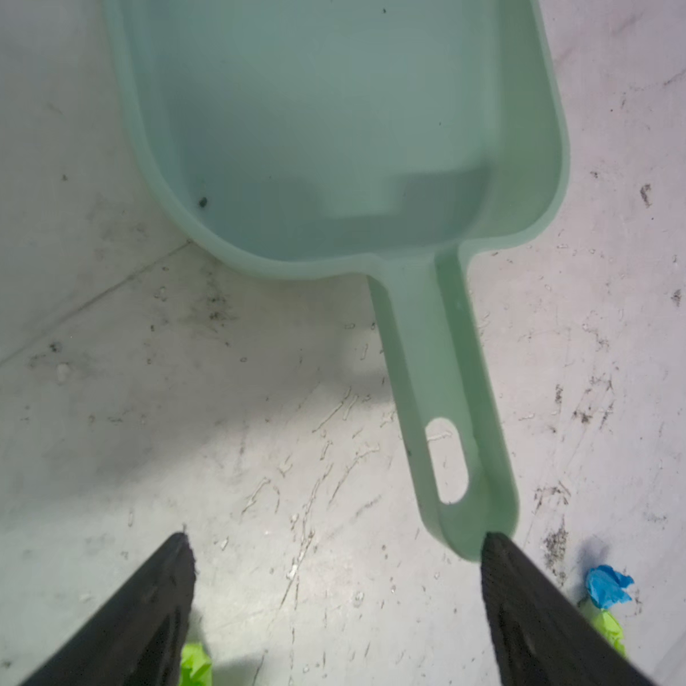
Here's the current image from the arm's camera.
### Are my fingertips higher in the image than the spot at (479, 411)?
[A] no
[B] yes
[A] no

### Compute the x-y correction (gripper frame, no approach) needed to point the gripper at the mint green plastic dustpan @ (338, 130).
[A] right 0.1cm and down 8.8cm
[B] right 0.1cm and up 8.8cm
[B] right 0.1cm and up 8.8cm

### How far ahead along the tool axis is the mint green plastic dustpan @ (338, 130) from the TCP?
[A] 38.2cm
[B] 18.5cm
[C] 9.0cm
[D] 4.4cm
[C] 9.0cm

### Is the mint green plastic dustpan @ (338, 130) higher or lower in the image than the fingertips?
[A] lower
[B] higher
[B] higher

